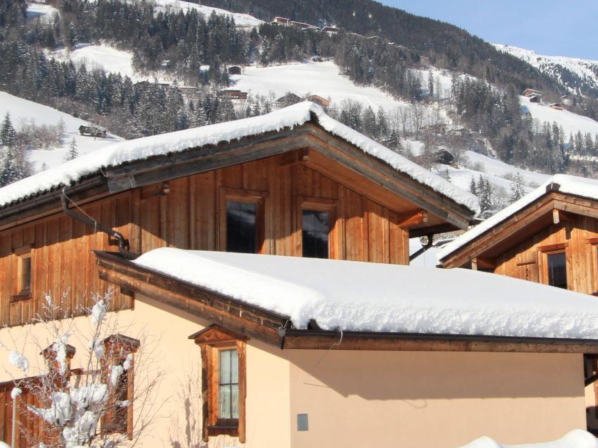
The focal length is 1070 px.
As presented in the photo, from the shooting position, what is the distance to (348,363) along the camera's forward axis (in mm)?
15413

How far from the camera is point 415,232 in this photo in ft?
76.3

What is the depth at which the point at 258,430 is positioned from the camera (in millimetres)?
15323

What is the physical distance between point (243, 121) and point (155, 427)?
19.3ft

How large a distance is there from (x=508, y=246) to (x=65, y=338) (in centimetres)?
1636

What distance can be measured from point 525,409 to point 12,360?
27.0 ft

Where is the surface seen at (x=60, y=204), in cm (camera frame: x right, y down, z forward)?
(-436, -36, 1980)

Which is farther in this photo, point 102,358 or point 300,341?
point 102,358

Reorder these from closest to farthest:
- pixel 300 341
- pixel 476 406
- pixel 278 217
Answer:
pixel 300 341 → pixel 476 406 → pixel 278 217

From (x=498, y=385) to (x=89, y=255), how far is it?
7607mm

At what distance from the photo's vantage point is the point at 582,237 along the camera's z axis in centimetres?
2775

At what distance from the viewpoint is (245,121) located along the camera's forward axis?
20.5 metres

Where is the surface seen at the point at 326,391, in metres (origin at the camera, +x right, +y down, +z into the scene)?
(0.39, 2.37, 15.18)

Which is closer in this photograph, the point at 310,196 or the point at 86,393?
the point at 86,393

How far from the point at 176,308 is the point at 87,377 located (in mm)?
2193

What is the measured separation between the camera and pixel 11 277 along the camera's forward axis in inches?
895

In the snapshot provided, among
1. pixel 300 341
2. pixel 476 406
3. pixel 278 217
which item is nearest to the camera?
pixel 300 341

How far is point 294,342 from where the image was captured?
46.9 feet

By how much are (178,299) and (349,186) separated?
6.83 m

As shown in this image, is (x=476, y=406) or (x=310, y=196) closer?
(x=476, y=406)

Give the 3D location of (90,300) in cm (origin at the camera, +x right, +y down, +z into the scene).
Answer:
(-369, 135, 1914)

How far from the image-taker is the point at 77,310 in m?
19.6

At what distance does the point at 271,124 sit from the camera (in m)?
20.0
